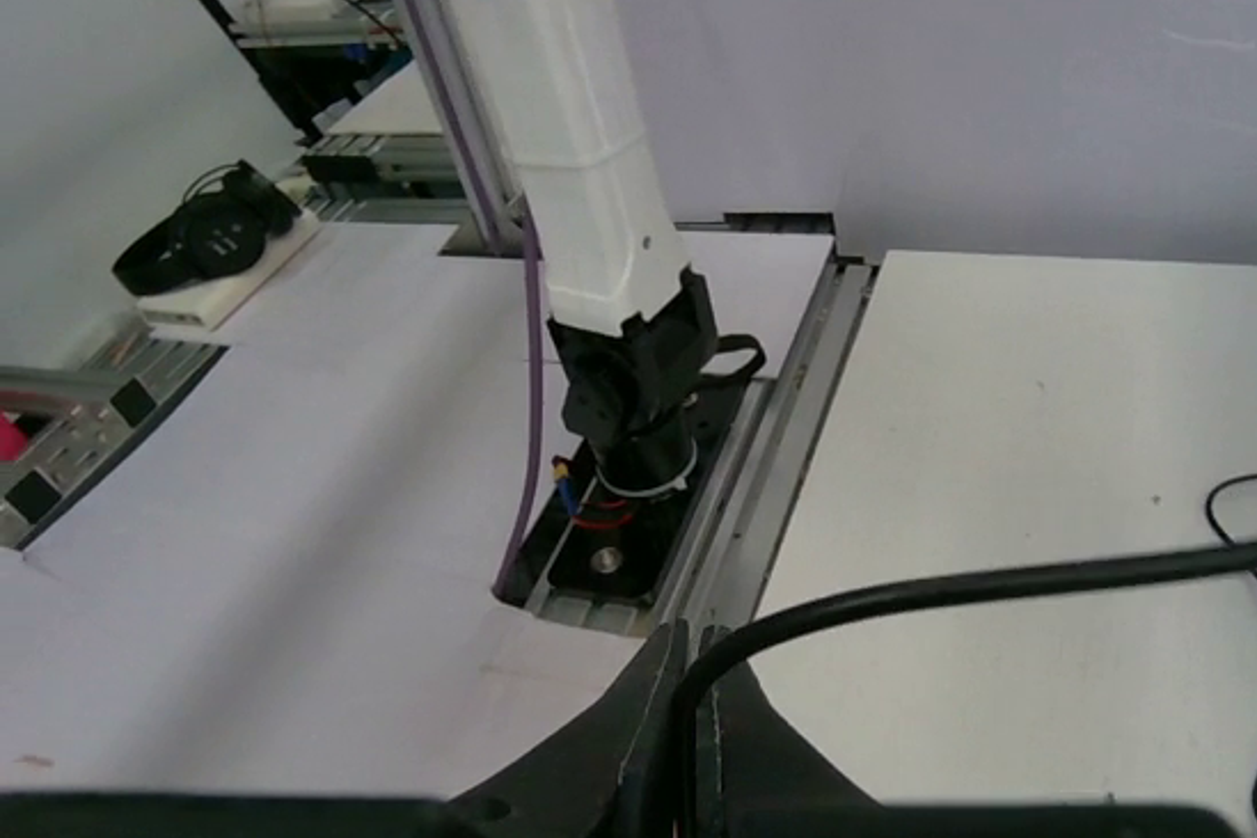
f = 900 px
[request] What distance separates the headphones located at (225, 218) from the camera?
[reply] approximately 787 millimeters
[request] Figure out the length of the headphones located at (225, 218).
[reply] approximately 145 millimeters
